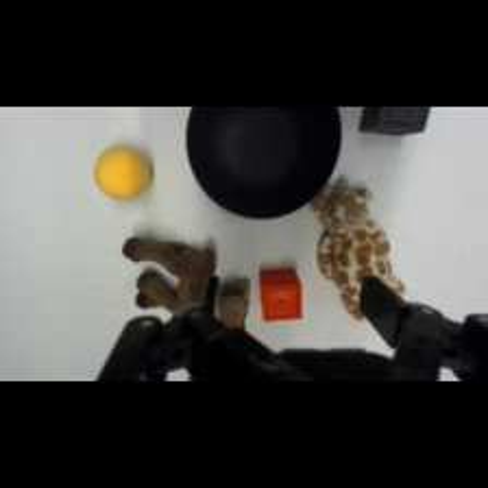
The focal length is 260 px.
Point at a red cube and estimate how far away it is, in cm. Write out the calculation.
Location: (279, 295)
Edges: (281, 269), (281, 319)
Apparent span = 319 - 269 = 50 px
Actual span ~ 7.4 cm
Distance from the camera = focal length * actual span / apparent span = 260 * 7.4 / 50 = 38.5 cm
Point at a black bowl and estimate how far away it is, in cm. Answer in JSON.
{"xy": [264, 157], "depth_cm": 36.4}
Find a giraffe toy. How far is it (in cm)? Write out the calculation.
Location: (356, 249)
Edges: (318, 260), (383, 236)
Apparent span = sqrt((383 - 318)**2 + (260 - 236)**2) = 69 px
Actual span ~ 9.6 cm
Distance from the camera = focal length * actual span / apparent span = 260 * 9.6 / 69 = 36.2 cm
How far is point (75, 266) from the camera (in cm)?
41.8
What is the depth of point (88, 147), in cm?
36.6
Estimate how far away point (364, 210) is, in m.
0.328
